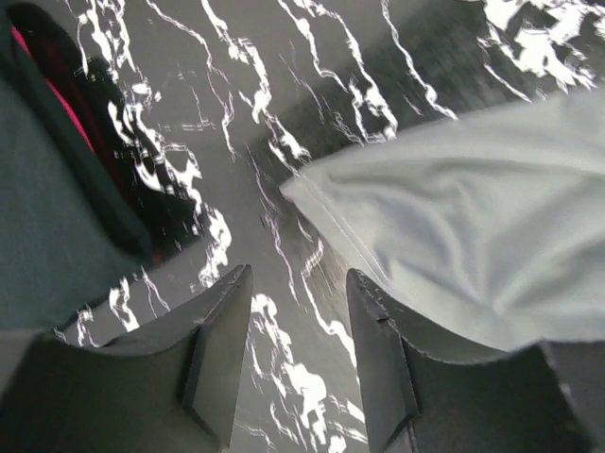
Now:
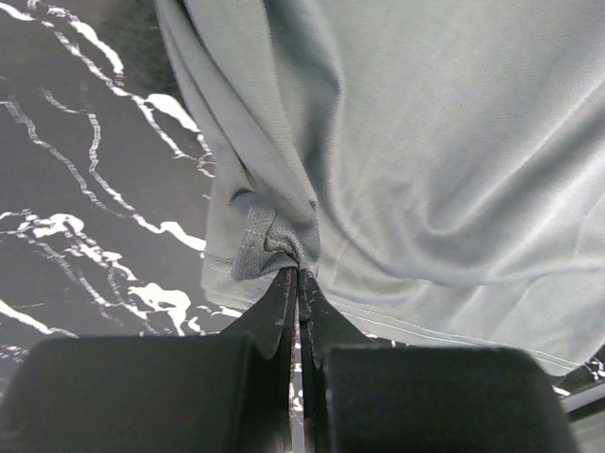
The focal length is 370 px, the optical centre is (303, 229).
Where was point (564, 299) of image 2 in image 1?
out of view
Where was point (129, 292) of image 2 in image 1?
[282, 368]
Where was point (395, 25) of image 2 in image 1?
[545, 239]
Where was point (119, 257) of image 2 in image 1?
[289, 338]
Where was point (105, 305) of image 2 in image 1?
[258, 372]
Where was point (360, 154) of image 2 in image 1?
[500, 315]
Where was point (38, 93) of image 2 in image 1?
[294, 221]
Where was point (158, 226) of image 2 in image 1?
[329, 325]
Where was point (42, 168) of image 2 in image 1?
[270, 264]
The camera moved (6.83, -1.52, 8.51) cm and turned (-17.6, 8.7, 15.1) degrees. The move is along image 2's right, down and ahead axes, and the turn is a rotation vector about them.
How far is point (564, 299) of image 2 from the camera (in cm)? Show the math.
Match in image 1: out of view, so can't triangulate
Estimated depth ≈ 24.7 cm
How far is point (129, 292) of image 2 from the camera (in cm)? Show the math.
Match in image 1: (282, 368)
Lens distortion: small
With the camera's turn undone = (282, 368) rotated by (17.6, -8.7, -15.1) degrees = (249, 258)
Disparity in x = 249 - 129 = 120 px
Pixels from centre = 249 - 303 = -54 px
Depth = (focal length × move right - pixels from centre × move ahead) / disparity = (370 × 6.83 - (-54) × 8.51) / 120 = (2527.1 - (-459.54)) / 120 = 2986.64 / 120 = 24.9 cm
